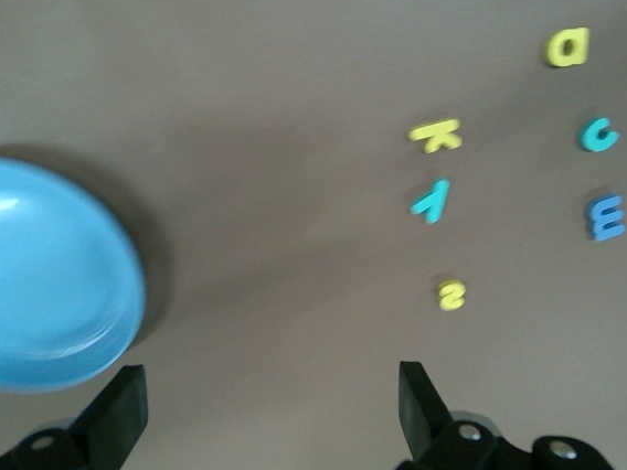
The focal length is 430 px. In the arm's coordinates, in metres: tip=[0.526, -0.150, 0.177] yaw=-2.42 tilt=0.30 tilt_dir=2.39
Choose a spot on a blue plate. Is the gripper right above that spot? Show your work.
Blue plate: at (44, 276)
Spot straight below the gripper: (279, 201)
Offset right in the picture ≈ -0.191 m
Offset up in the picture ≈ -0.055 m
Picture right, in the arm's axes = (cos(yaw), sin(yaw)) = (cos(-2.42), sin(-2.42)) = (-0.751, -0.661)
Picture up, in the arm's axes = (-sin(yaw), cos(yaw)) = (0.661, -0.751)
Move = offset right * picture right + offset up * picture up = -0.191 * (-0.751, -0.661) + (-0.055) * (0.661, -0.751) = (0.107, 0.168) m
Goal = tip + move = (0.526, -0.150) + (0.107, 0.168) = (0.633, 0.018) m
Length of the move = sqrt(0.107^2 + 0.168^2) = 0.199 m
Lined up (within 0.02 m)? 0.199 >= 0.02, so no
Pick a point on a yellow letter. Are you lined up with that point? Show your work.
Yellow letter: at (566, 50)
Spot straight below the gripper: (279, 201)
Offset right in the picture ≈ 0.208 m
Offset up in the picture ≈ 0.106 m
Picture right, in the arm's axes = (cos(yaw), sin(yaw)) = (cos(-2.42), sin(-2.42)) = (-0.751, -0.661)
Picture up, in the arm's axes = (-sin(yaw), cos(yaw)) = (0.661, -0.751)
Move = offset right * picture right + offset up * picture up = 0.208 * (-0.751, -0.661) + 0.106 * (0.661, -0.751) = (-0.086, -0.217) m
Goal = tip + move = (0.526, -0.150) + (-0.086, -0.217) = (0.440, -0.367) m
Length of the move = sqrt((-0.086)^2 + (-0.217)^2) = 0.233 m
Lined up (within 0.02 m)? 0.233 >= 0.02, so no
